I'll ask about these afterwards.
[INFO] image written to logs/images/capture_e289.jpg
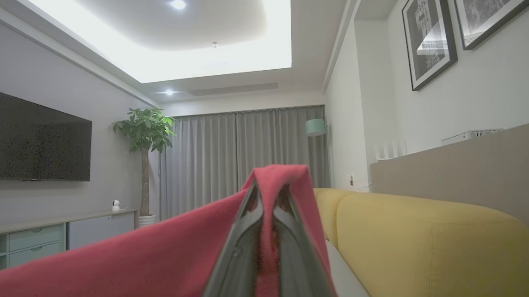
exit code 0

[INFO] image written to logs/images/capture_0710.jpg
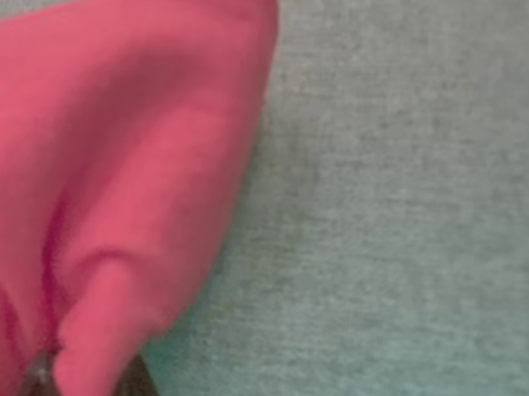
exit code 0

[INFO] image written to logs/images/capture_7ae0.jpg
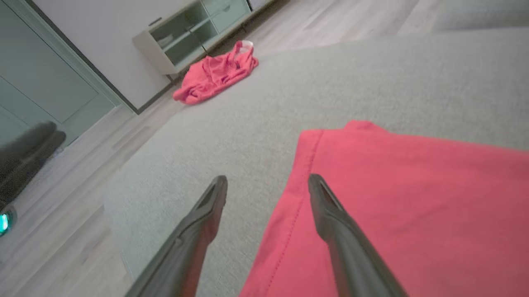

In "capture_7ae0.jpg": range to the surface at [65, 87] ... 2.16 m
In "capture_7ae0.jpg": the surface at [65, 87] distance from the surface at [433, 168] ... 3.21 m
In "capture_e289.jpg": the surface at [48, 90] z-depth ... 2.31 m
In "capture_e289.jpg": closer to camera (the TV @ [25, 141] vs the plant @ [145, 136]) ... The TV
